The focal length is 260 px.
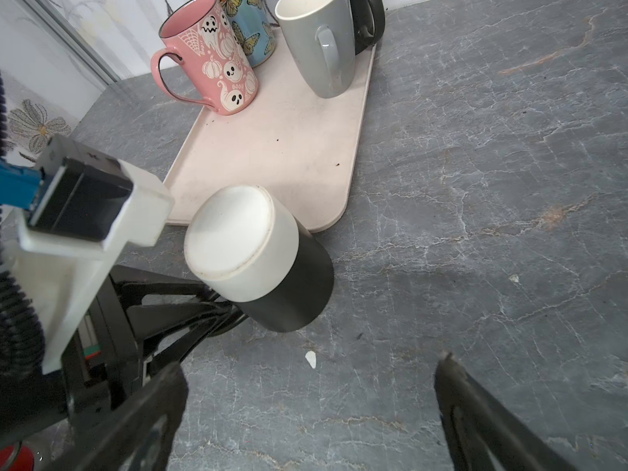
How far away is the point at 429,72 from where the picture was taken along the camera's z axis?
31.8 centimetres

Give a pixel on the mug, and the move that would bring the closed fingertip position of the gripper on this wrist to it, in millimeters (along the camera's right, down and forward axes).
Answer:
(248, 244), offset (-35, -43, 57)

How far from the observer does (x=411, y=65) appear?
13.09 inches

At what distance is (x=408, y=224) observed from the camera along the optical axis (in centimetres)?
24.3

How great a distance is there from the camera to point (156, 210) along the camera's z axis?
0.121 meters

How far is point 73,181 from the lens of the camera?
100 mm

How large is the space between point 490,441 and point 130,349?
0.154 m

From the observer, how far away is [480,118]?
0.878ft

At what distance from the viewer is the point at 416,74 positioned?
32.3 centimetres

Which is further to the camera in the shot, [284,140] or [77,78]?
[77,78]

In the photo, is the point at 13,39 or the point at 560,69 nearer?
the point at 560,69

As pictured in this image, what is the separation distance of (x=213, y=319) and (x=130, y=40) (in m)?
0.719

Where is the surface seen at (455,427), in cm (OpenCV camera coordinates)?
(4.6, 5.8, 8.9)

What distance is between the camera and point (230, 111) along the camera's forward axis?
1.315ft

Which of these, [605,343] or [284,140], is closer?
[605,343]

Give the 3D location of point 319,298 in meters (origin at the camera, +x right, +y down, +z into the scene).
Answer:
(0.005, 0.048, 0.218)

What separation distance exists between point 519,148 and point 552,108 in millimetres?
52

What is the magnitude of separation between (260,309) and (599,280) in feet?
0.756
